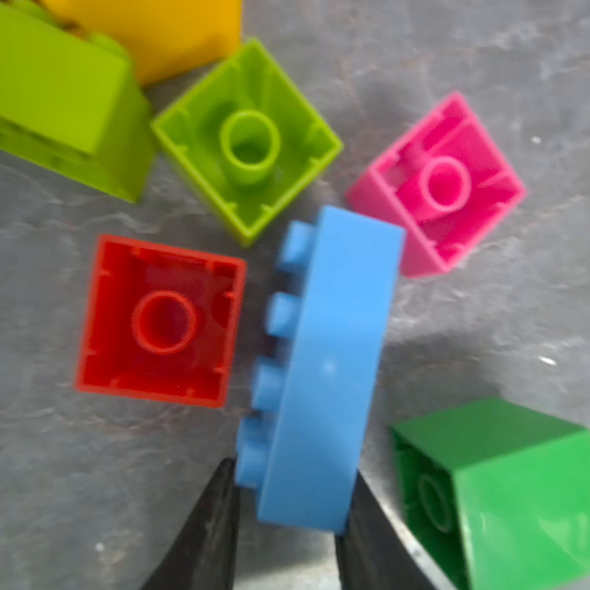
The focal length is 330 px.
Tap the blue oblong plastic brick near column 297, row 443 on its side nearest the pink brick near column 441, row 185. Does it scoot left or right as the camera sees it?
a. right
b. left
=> b
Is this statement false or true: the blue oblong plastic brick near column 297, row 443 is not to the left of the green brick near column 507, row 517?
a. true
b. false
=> b
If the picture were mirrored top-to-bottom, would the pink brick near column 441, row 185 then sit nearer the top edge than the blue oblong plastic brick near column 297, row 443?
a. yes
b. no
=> b
